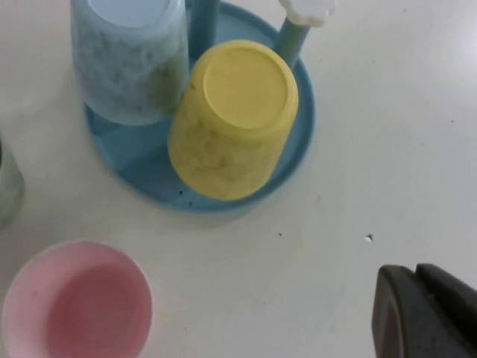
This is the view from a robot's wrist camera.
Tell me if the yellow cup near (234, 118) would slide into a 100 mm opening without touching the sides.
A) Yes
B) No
A) Yes
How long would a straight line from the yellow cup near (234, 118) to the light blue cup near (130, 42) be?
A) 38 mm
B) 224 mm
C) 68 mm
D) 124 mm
C) 68 mm
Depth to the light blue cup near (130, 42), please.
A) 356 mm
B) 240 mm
B) 240 mm
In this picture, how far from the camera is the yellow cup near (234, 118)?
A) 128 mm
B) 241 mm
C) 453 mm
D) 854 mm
B) 241 mm
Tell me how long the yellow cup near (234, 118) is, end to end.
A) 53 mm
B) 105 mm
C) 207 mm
B) 105 mm
